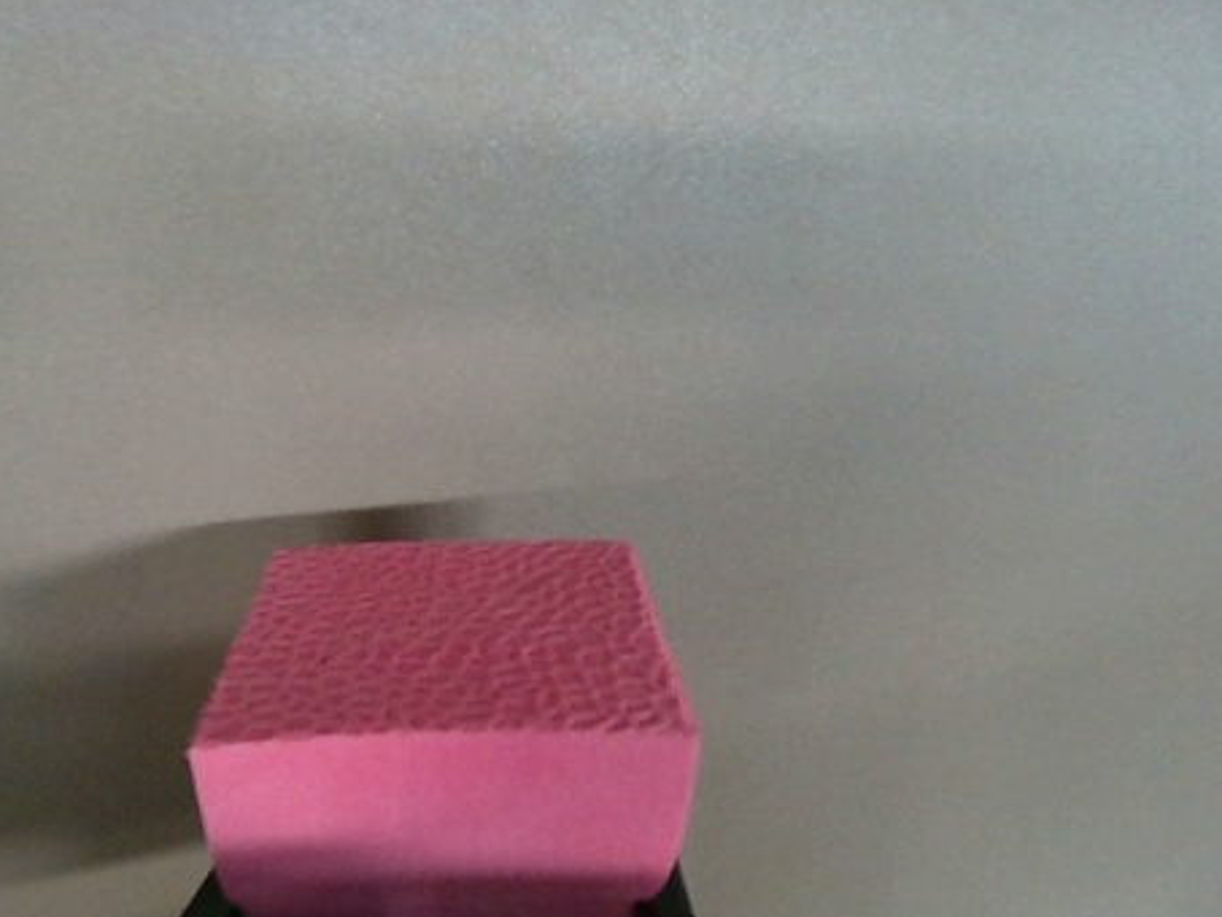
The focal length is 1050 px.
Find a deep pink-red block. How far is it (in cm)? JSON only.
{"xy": [446, 740], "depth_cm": 11.8}
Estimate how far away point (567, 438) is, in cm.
21.1
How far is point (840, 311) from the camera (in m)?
0.23
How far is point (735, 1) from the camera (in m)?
0.20
